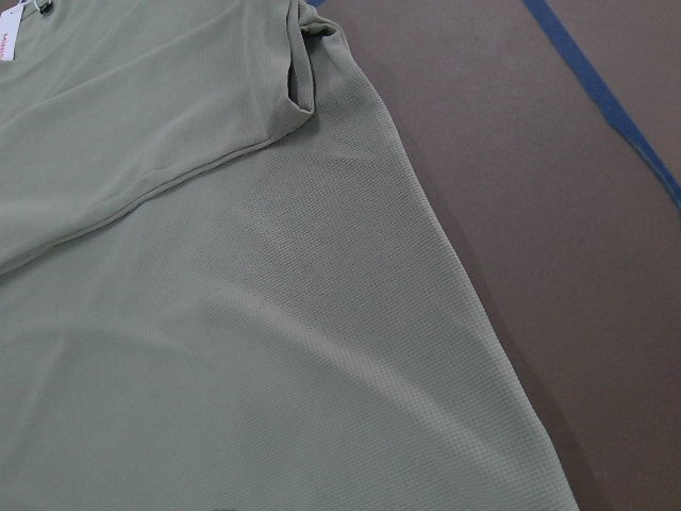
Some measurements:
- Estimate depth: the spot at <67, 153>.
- 421 mm
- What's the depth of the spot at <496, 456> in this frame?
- 230 mm
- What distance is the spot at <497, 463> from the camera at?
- 229 mm
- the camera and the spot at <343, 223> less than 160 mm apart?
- no
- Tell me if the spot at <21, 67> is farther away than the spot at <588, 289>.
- yes
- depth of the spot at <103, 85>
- 425 mm
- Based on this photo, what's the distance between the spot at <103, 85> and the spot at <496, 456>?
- 416 mm
